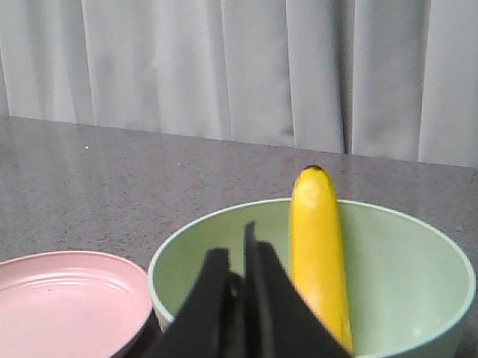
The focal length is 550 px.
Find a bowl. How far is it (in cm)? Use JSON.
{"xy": [409, 276], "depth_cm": 39.5}
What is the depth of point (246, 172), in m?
0.800
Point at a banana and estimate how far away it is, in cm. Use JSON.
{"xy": [317, 270], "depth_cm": 38.4}
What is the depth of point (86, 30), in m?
1.052
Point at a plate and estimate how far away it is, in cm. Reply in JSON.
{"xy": [25, 329], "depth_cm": 45.8}
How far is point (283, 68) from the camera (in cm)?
86.8
